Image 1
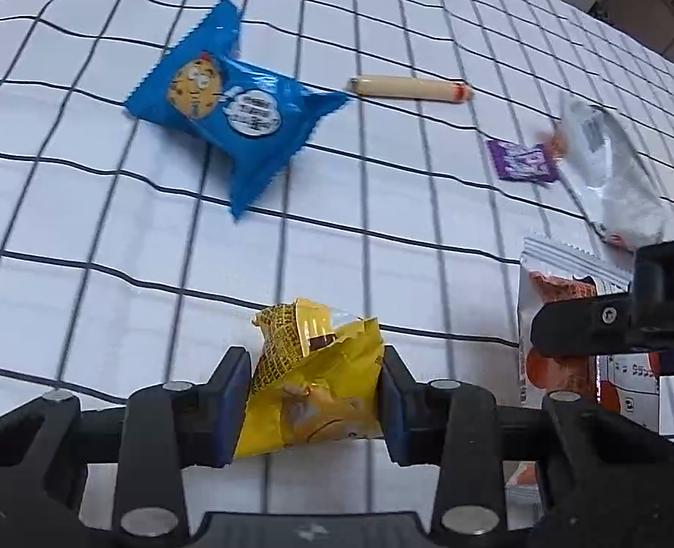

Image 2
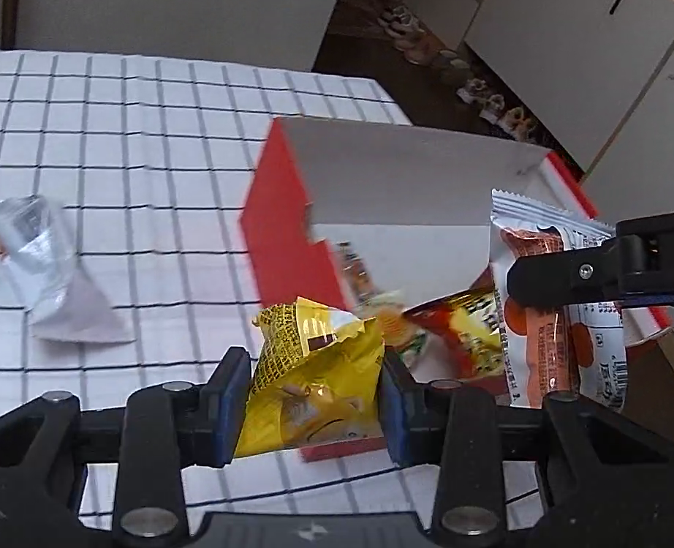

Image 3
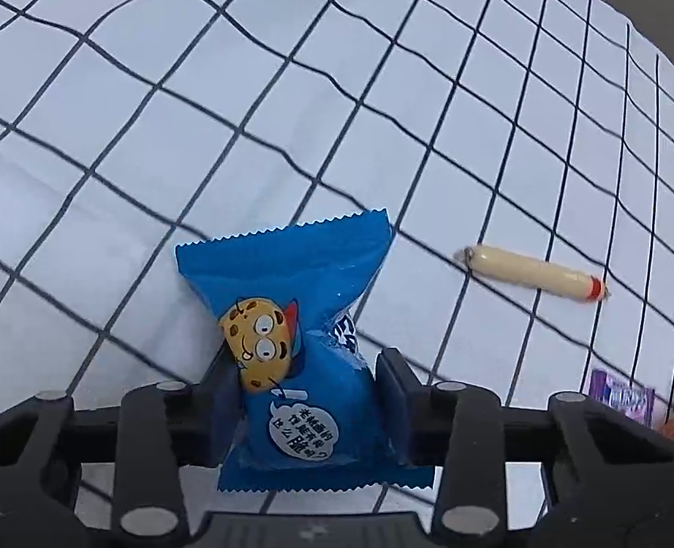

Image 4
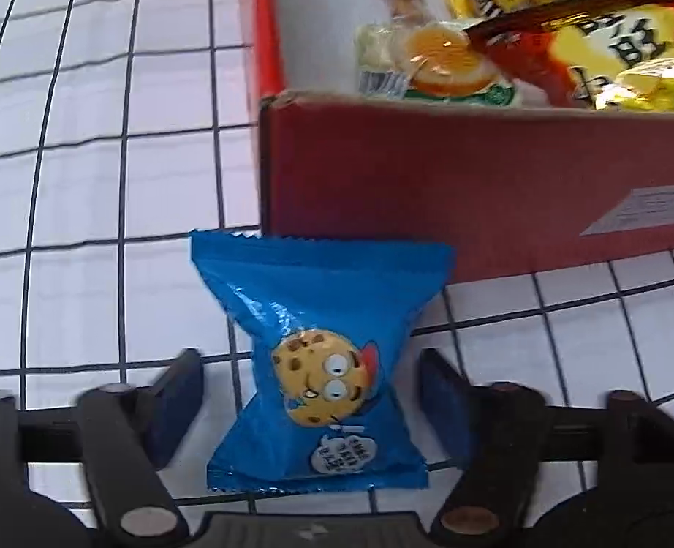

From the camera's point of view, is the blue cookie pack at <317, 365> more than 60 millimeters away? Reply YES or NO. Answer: YES.
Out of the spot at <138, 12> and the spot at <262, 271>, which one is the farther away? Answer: The spot at <138, 12>.
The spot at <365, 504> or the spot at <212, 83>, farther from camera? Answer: The spot at <212, 83>.
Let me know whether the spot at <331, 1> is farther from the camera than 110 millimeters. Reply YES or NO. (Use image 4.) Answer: YES.
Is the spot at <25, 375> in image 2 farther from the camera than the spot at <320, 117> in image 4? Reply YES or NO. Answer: YES.
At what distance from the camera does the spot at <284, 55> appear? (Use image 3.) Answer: 232 millimeters.
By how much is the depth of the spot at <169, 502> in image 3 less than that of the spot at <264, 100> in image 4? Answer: 27 millimeters.
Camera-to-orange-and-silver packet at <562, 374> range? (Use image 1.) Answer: 173 millimeters.
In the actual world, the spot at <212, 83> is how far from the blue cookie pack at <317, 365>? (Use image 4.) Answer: 154 millimeters.
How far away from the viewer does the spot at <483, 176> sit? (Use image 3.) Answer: 256 millimeters.
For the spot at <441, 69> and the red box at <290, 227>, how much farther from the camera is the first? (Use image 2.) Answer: 2206 millimeters.
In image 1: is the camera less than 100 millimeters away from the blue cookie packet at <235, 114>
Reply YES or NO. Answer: NO.
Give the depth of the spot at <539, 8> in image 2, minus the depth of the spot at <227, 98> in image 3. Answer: 1885 millimeters.
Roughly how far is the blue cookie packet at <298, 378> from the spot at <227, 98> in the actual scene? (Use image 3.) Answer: 134 millimeters.
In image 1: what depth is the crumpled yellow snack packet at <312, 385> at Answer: 139 millimeters.
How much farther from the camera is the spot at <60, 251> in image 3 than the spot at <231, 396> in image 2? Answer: 60 millimeters.
